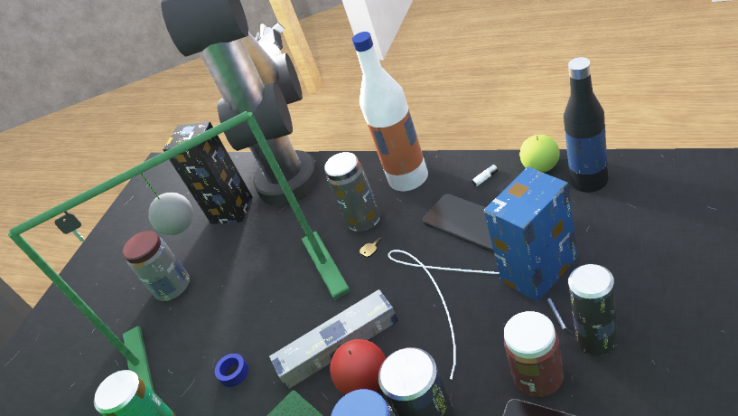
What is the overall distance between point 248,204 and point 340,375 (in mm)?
513

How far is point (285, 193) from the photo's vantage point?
1.018 m

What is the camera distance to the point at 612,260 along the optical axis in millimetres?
983

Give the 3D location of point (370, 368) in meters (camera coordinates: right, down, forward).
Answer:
(0.002, 0.215, 0.899)

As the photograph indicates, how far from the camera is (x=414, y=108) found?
2448 millimetres

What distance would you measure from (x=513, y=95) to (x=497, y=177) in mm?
1239

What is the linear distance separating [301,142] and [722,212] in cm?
171.9

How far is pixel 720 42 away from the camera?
87.27 inches

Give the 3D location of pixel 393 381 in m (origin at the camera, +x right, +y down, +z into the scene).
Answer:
(0.030, 0.211, 0.818)

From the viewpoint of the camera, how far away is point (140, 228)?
1368mm

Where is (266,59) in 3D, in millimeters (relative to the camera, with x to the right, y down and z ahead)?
(-189, -275, 1241)

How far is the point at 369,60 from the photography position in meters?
1.056

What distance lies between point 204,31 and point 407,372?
0.609 m

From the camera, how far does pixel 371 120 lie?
3.667 feet

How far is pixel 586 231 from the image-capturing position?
3.391 feet

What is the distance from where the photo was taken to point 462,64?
8.382 ft

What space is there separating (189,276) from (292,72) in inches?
17.51

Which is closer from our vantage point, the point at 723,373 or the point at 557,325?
the point at 723,373

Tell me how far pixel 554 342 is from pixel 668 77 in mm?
1660
